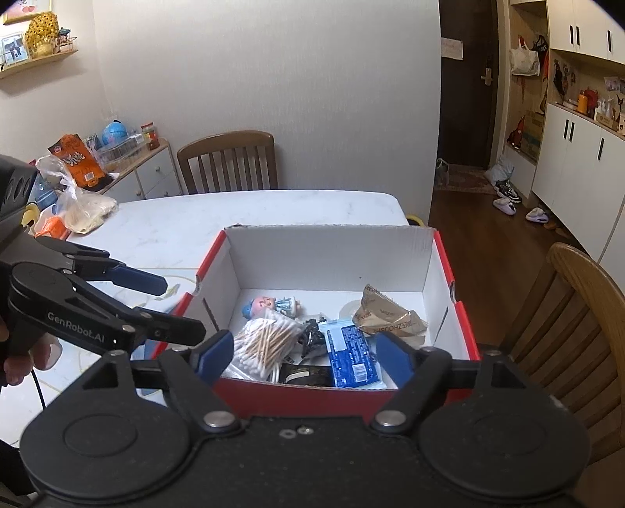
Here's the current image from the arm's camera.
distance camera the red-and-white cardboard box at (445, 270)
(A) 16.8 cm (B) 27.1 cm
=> (B) 27.1 cm
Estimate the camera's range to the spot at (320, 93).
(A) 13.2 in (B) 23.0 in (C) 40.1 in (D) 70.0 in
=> (C) 40.1 in
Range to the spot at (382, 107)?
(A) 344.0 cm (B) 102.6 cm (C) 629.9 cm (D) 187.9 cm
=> (B) 102.6 cm
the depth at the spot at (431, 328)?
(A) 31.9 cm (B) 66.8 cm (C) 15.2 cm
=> (A) 31.9 cm
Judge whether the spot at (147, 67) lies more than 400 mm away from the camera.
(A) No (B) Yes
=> (B) Yes
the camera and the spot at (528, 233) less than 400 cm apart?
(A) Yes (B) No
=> (A) Yes
